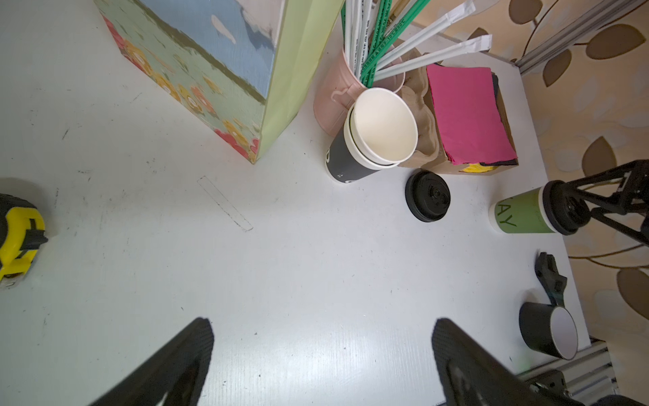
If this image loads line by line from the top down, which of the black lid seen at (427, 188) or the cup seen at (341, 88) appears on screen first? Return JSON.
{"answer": "the cup"}
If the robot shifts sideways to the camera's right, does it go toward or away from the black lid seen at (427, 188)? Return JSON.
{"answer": "toward"}
